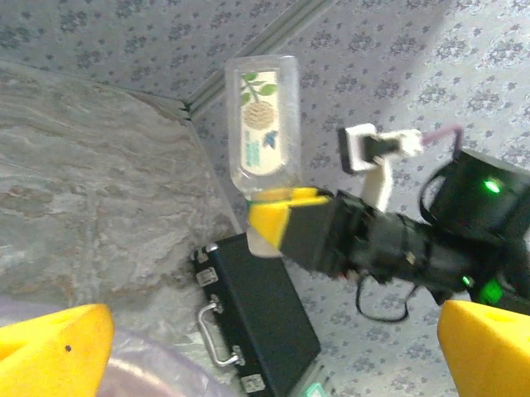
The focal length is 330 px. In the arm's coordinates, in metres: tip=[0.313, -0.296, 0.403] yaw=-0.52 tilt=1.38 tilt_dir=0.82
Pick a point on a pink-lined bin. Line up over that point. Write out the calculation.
Pink-lined bin: pixel (158, 372)
Where the gripper would land: (115, 382)
Offset right in the image ≈ 0.015 m
Offset up in the image ≈ 0.008 m
Image right, in the arm's axes = (cos(yaw), sin(yaw)) = (cos(-0.52), sin(-0.52)) = (0.868, -0.497)
Image up, in the arm's axes = (-sin(yaw), cos(yaw)) = (0.497, 0.868)
Move = offset right × image right + offset up × image up = 0.015 × (0.868, -0.497) + 0.008 × (0.497, 0.868) = (0.017, -0.001) m
New position = tip + move = (0.313, -0.296) + (0.017, -0.001) = (0.330, -0.297) m
Length of the move = √(0.017² + (-0.001)²) = 0.017 m
Already lined up (within 0.02 m)? 0.017 < 0.02, so yes
